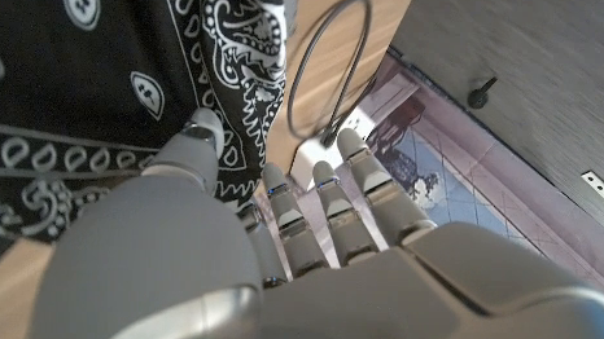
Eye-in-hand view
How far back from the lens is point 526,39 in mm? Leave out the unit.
1183
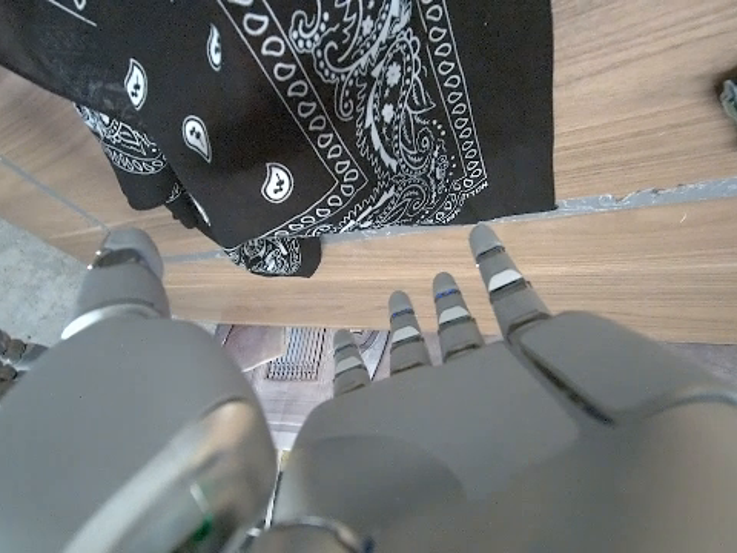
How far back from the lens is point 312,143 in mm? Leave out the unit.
181
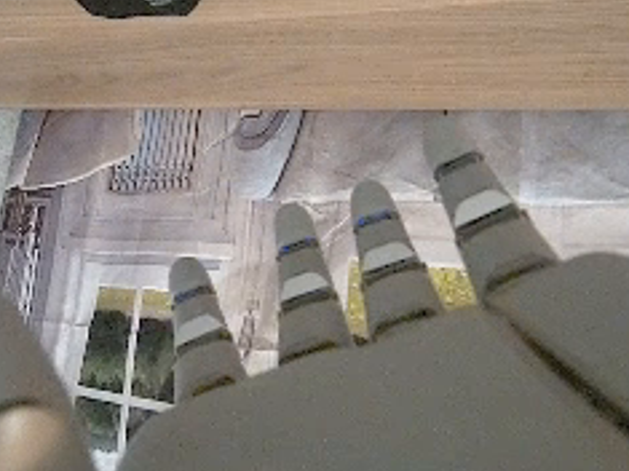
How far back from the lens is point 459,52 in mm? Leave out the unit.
532
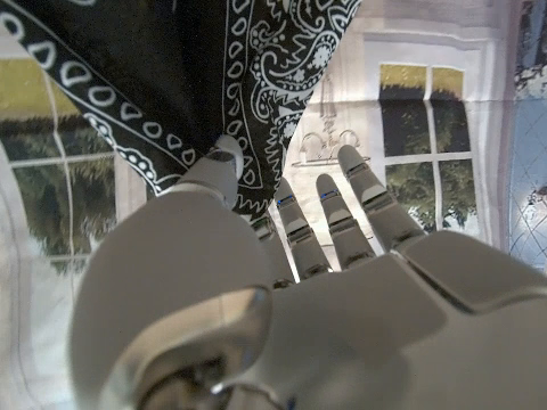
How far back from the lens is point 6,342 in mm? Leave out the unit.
399
